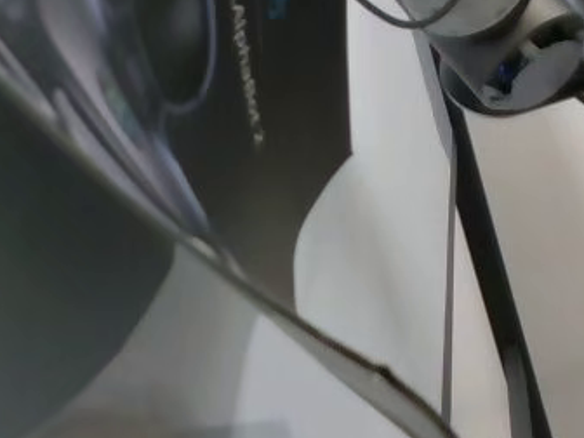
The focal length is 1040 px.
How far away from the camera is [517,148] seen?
5.049 feet

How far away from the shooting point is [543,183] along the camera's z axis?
155.4cm

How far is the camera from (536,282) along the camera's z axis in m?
1.605

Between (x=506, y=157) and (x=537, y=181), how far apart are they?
0.195 ft

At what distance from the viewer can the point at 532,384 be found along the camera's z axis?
156.4cm

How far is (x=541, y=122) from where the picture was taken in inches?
60.21

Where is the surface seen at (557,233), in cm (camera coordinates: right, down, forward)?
(38.9, 2.3, 157.9)

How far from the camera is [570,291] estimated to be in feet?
5.281

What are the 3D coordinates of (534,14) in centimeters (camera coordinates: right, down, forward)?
(13.2, -11.1, 59.8)

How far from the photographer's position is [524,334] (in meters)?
1.637

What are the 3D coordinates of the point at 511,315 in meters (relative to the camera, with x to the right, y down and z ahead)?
(0.320, 0.142, 1.549)

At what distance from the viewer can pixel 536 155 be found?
1.541 metres

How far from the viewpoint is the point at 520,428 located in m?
1.392
